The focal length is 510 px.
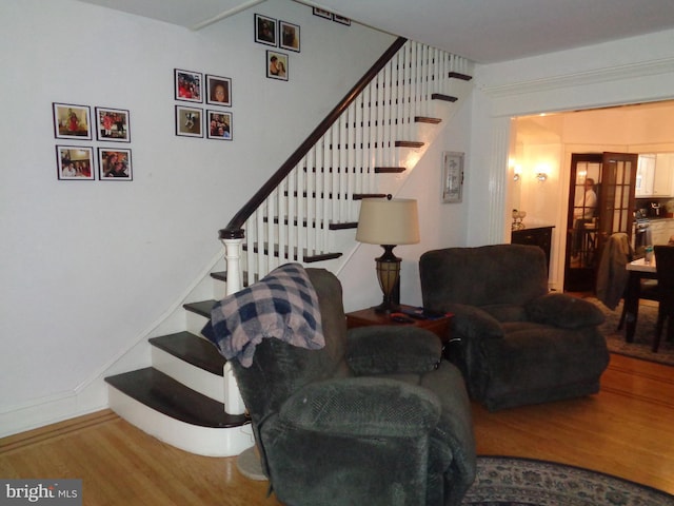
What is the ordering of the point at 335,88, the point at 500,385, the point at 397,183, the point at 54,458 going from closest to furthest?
the point at 54,458
the point at 500,385
the point at 397,183
the point at 335,88

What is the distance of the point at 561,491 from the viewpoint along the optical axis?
7.61ft

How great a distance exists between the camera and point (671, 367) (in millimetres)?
3920

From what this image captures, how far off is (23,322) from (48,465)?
0.81 m

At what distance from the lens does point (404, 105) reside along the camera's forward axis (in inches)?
146

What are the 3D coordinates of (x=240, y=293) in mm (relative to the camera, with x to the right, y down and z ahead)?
(-391, 165, 2061)

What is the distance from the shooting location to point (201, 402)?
2.87 meters

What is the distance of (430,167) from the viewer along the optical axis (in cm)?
400

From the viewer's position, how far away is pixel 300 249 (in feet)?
10.6

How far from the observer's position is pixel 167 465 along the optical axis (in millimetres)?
2533

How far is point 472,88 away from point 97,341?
137 inches

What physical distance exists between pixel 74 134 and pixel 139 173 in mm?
432

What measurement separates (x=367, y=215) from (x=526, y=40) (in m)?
1.74

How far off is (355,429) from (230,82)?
263 centimetres

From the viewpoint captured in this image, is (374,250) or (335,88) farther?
(335,88)

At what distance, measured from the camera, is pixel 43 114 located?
9.14ft

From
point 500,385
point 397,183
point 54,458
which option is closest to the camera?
point 54,458

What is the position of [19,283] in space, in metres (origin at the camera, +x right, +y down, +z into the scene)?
(-1.76, 0.17, 2.81)

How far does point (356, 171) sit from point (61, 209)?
1807 millimetres

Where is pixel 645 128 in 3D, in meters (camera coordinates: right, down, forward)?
(4.17, -1.69, 6.87)

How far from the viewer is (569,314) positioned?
10.9ft

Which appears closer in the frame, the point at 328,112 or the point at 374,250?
the point at 374,250
